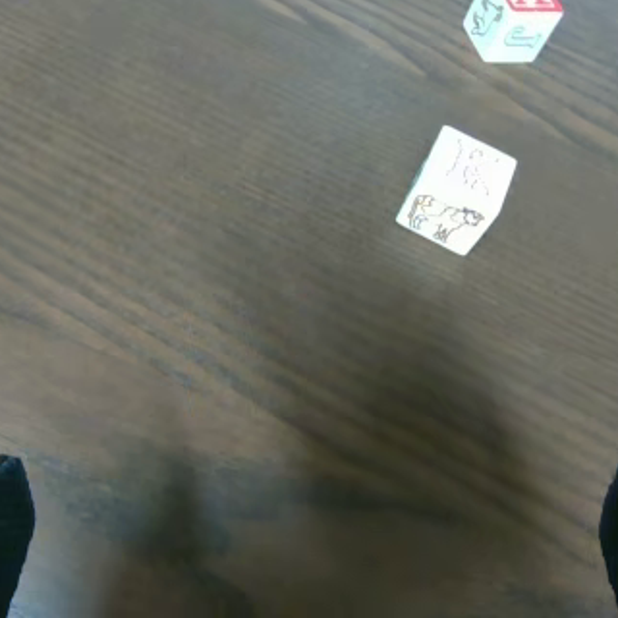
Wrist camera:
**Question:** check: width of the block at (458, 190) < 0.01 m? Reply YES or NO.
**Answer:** NO

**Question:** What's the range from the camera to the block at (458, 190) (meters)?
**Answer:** 0.219 m

